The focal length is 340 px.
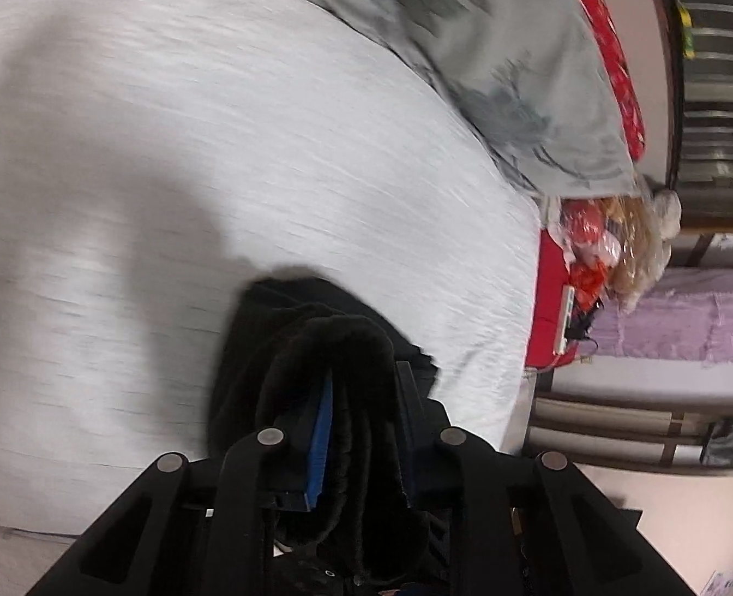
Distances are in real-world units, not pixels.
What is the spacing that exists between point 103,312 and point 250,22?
24.5 cm

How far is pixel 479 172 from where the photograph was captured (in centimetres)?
48.5

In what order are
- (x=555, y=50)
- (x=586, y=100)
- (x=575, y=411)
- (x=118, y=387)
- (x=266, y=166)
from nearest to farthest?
(x=118, y=387), (x=266, y=166), (x=555, y=50), (x=586, y=100), (x=575, y=411)

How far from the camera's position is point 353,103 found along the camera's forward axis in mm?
282

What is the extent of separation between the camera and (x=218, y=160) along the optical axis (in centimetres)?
19.5

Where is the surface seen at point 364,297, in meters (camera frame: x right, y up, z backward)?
(-0.002, 0.001, -0.302)

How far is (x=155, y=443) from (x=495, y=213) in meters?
0.555

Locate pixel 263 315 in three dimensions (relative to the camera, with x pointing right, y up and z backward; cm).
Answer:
(-6.3, -1.1, -20.0)

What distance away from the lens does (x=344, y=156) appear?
0.909ft

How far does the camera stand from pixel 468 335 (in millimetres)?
467

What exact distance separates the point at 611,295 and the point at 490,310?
105.0 centimetres

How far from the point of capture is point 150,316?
0.167m

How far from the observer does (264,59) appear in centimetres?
21.0

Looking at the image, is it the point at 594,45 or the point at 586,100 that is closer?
the point at 594,45

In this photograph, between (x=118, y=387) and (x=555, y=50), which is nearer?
(x=118, y=387)

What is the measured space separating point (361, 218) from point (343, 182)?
3.6 cm

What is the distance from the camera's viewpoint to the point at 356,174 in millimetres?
289

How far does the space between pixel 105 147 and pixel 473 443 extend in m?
0.224

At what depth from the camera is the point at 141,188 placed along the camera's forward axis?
158 mm

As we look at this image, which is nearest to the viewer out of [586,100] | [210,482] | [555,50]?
[210,482]

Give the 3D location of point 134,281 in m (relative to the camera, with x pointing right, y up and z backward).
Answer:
(-0.132, 0.008, -0.160)

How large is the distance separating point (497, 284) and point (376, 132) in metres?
0.343
